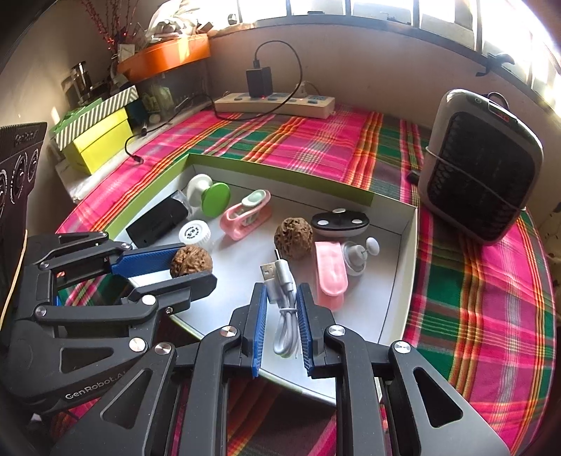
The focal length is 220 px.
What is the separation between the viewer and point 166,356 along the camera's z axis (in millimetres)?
61

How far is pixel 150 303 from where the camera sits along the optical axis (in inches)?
3.43

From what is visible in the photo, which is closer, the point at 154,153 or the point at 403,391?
the point at 403,391

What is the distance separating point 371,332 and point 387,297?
2.9cm

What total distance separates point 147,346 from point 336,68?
52.0 centimetres

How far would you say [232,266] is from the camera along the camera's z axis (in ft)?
0.541

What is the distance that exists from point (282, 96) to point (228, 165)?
10.88 inches

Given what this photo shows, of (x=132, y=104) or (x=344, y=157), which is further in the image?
(x=132, y=104)

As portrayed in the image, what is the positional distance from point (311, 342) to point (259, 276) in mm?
89

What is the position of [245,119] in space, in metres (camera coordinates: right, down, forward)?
(-0.064, -0.219, 0.365)

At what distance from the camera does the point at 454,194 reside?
14.7 cm

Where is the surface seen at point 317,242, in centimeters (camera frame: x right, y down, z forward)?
(2.7, 0.5, 14.9)

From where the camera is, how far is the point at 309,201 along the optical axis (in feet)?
0.635

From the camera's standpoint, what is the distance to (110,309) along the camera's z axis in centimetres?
7.2

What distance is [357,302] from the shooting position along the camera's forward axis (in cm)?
13.8

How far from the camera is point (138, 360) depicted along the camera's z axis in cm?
6.1

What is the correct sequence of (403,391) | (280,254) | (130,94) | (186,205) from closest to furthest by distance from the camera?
(403,391), (280,254), (186,205), (130,94)
